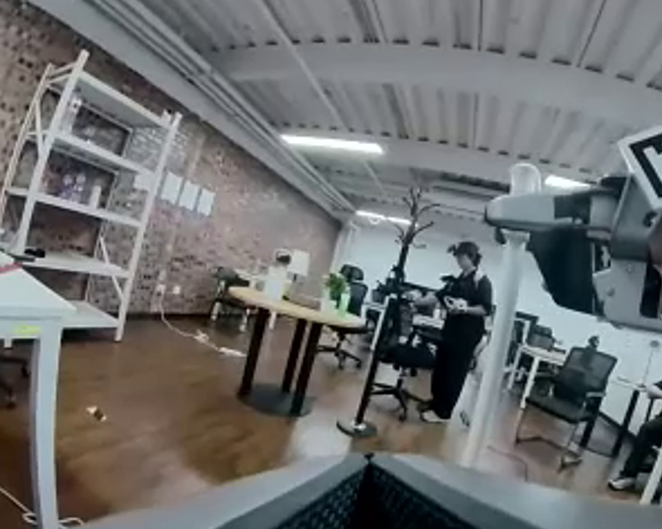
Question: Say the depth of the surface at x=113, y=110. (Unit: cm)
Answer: About 250.9 cm.

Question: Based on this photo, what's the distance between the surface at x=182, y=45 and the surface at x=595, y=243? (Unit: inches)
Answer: Best guess: 135.1 in.

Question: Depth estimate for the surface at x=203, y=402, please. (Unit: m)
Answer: Looks like 2.074 m.

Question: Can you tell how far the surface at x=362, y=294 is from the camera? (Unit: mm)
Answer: I'd say 4417 mm.

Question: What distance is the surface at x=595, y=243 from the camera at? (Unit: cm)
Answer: The camera is 23.4 cm from the surface at x=595, y=243.

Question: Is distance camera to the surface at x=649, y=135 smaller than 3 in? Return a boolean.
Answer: False

